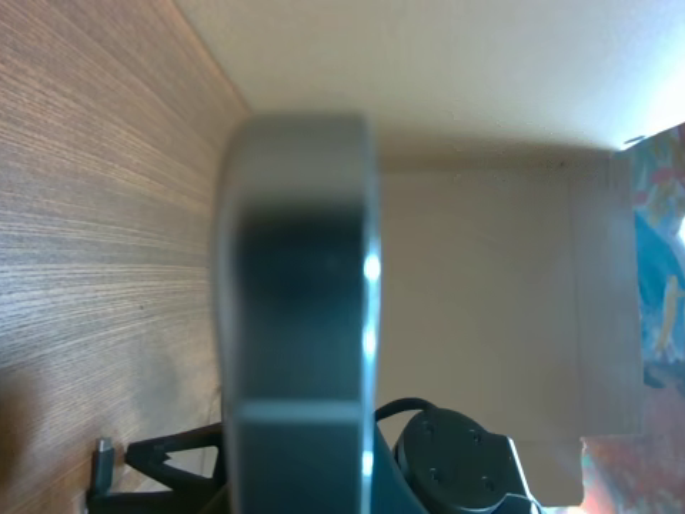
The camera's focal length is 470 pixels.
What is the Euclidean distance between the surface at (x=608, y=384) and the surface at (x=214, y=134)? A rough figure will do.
My estimate is 103 centimetres.
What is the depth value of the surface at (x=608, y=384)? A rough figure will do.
The camera is 107 centimetres from the surface at (x=608, y=384).
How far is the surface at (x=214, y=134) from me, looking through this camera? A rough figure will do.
The camera is 50 centimetres from the surface at (x=214, y=134).
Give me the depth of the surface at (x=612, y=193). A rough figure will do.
Its depth is about 109 centimetres.
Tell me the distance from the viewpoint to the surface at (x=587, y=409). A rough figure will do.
Close to 107 centimetres.
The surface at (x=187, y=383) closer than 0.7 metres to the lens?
yes
